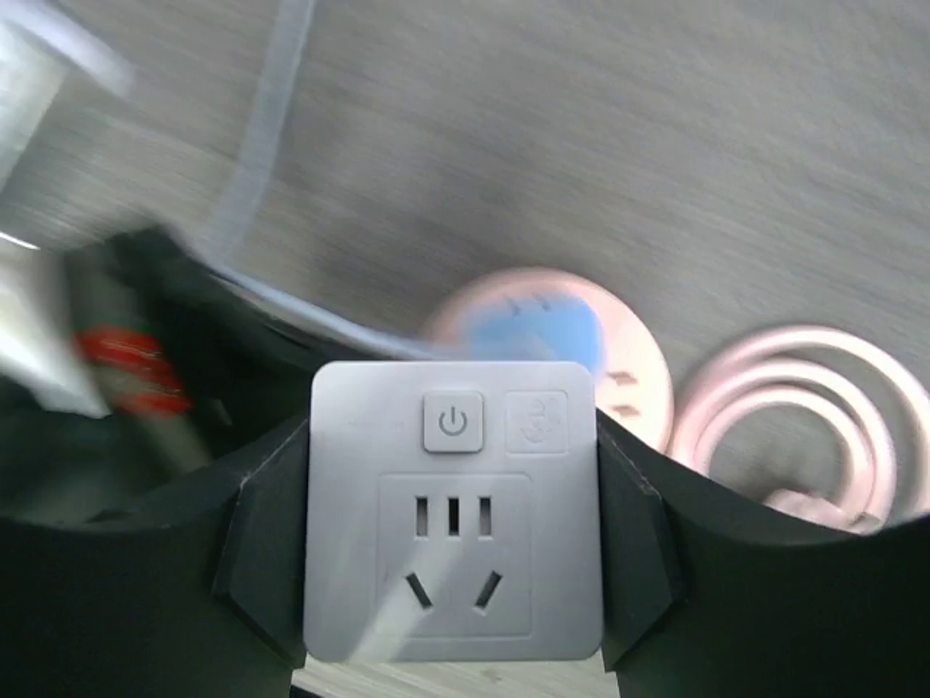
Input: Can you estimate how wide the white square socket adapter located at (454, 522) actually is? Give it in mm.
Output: My estimate is 57 mm.
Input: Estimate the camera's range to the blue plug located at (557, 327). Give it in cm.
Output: Approximately 23.7 cm.
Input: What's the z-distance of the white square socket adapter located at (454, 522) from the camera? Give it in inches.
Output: 4.4 in, roughly.
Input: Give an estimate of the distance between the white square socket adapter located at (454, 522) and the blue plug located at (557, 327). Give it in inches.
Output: About 5.5 in.
